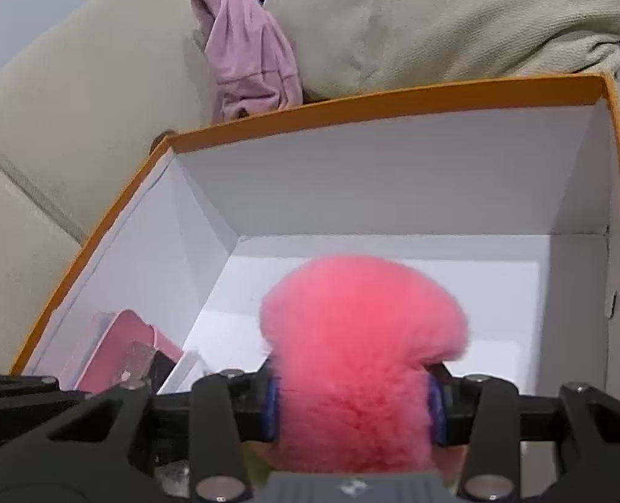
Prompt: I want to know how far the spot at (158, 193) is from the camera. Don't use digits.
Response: thirty-three centimetres

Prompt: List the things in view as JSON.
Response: ["fluffy pink object", "black gripper", "white box with orange edges", "pinkish-purple cloth", "beige upholstery", "pink plastic item"]

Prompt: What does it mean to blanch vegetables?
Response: Boil briefly, then chill in ice water.

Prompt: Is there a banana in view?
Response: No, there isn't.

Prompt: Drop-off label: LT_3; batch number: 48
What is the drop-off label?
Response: The drop-off label is LT_3.

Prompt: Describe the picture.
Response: A black gripper holds a fluffy pink object over a white-lined box with orange edges, with beige upholstery and a pinkish-purple cloth behind it.

